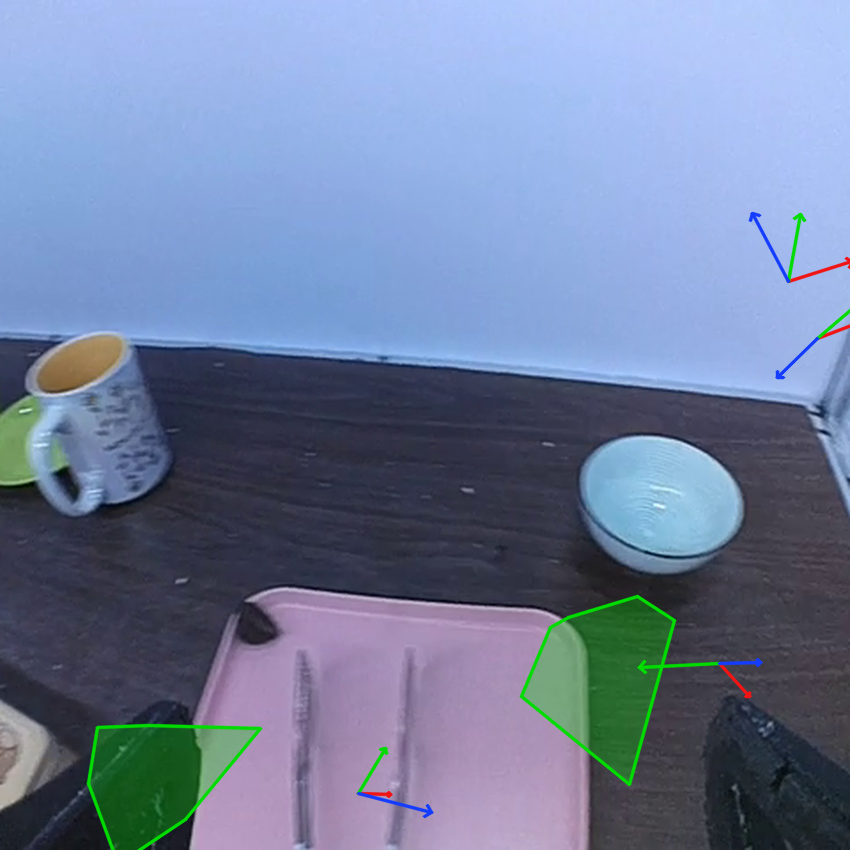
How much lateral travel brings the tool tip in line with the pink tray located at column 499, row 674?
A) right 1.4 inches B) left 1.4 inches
A
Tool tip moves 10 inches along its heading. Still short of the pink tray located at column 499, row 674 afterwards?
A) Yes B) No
B
